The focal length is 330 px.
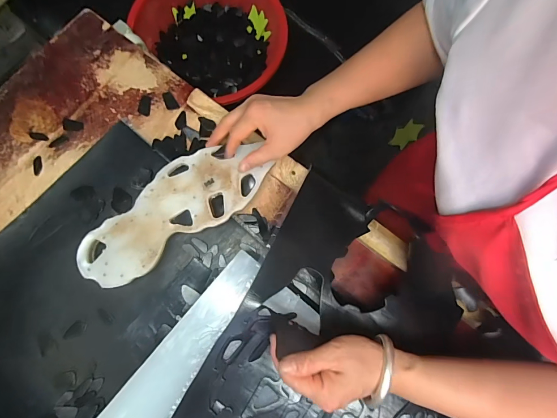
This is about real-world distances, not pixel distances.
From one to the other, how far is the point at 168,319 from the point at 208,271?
0.248ft

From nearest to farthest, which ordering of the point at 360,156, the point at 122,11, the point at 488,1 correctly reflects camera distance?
1. the point at 488,1
2. the point at 122,11
3. the point at 360,156

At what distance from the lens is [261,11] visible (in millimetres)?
899

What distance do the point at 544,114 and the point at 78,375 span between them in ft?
1.734

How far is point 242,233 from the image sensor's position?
1.448 ft

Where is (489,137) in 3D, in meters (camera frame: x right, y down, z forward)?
(0.152, -0.051, 0.237)

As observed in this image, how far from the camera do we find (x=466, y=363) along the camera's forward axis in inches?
12.23

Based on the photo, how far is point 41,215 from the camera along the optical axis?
43.2cm

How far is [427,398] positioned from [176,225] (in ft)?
1.082

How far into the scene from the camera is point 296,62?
3.353 ft

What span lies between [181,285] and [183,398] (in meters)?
0.128

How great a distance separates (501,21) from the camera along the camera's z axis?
21.2 centimetres

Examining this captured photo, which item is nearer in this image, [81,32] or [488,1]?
[488,1]

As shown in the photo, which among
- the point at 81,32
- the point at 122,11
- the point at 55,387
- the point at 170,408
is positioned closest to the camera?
the point at 170,408

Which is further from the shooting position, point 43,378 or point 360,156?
point 360,156

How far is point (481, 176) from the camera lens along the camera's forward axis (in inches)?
9.78

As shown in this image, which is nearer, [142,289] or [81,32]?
[142,289]

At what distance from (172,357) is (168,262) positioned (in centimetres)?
11.8

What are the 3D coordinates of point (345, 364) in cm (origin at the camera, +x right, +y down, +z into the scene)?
(6.1, 14.2, 30.1)

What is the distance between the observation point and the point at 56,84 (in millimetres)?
477

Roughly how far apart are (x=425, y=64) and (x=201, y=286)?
1.260ft

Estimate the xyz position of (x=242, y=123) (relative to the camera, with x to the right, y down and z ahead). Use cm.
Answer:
(-4.2, -9.9, 38.4)

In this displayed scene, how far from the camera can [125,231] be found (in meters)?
0.413
